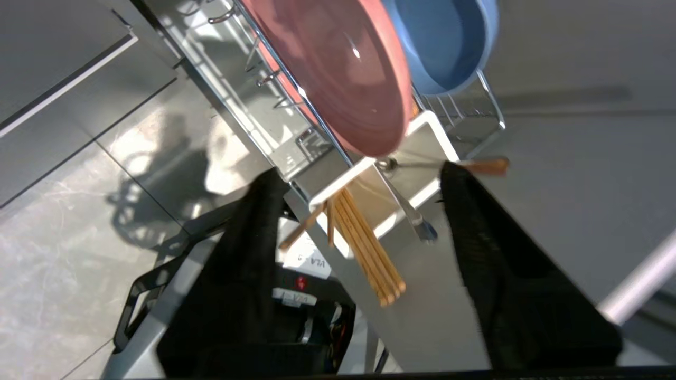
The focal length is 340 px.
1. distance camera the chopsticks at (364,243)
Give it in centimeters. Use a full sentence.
The z-distance from the camera to the chopsticks at (364,243) is 33.8 cm.
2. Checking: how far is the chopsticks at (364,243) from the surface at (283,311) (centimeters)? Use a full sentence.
Taking depth into account, the chopsticks at (364,243) and the surface at (283,311) are 49.2 cm apart.
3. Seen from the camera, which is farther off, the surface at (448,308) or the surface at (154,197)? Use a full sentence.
As for the surface at (448,308) and the surface at (154,197), the farther away is the surface at (154,197).
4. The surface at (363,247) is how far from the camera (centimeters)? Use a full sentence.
The distance between the camera and the surface at (363,247) comes out to 33.7 cm.
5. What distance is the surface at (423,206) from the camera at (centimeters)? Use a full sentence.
The estimated depth of the surface at (423,206) from the camera is 35.4 cm.
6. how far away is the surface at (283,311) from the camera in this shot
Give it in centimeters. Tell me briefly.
The camera depth at the surface at (283,311) is 75.8 cm.
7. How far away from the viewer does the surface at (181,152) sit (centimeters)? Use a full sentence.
The distance from the camera to the surface at (181,152) is 82.0 cm.
